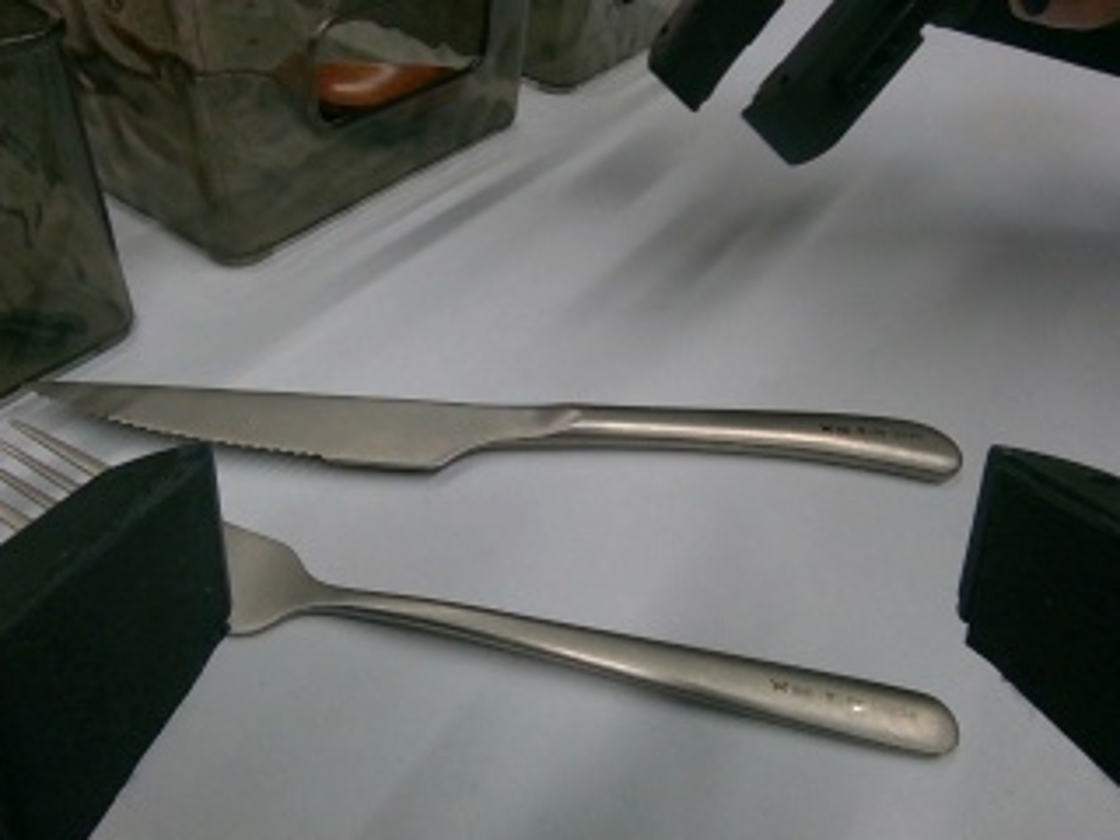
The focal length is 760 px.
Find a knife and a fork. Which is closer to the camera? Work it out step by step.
Knife: at (379, 432), depth ≈ 18.8 cm
Fork: at (862, 708), depth ≈ 15.2 cm
Comparison: 15.2 < 18.8
Closer to the camera: fork
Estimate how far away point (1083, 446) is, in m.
0.222
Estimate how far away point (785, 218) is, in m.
0.291
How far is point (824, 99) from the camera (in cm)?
17.9
